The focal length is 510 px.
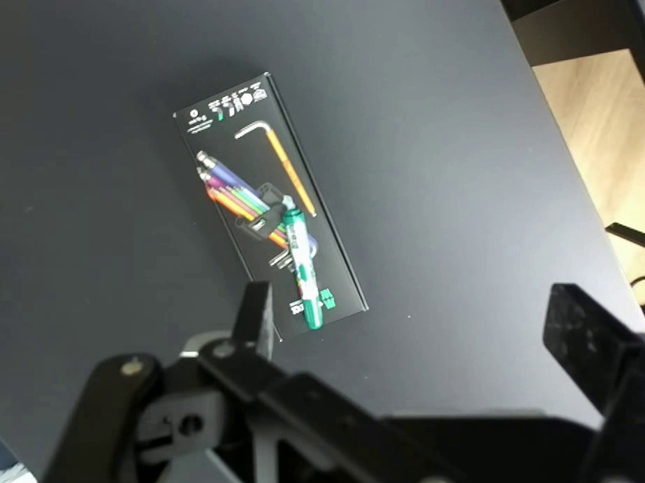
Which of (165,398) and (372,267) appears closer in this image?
(165,398)

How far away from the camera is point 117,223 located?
52.0 centimetres

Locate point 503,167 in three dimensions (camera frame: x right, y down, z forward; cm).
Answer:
(17.6, -7.2, 50.2)

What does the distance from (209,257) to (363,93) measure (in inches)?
8.86

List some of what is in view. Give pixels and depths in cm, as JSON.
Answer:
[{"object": "marker", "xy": [302, 264], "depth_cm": 47.5}]

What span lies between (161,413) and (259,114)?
38.3 centimetres

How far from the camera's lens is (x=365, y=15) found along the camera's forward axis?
0.468 m

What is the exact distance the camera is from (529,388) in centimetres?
56.3

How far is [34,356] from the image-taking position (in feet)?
1.843

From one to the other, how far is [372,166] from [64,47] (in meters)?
0.310

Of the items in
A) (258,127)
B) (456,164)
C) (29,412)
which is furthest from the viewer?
(29,412)

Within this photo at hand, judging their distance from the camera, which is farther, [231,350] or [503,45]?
[503,45]

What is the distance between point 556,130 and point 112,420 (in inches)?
19.66

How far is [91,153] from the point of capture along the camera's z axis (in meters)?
0.502

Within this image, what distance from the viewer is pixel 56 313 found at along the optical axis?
1.796ft

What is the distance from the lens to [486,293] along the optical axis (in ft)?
1.758

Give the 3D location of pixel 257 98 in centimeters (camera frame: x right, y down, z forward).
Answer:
(-5.8, -12.7, 45.5)

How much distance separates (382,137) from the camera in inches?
19.50
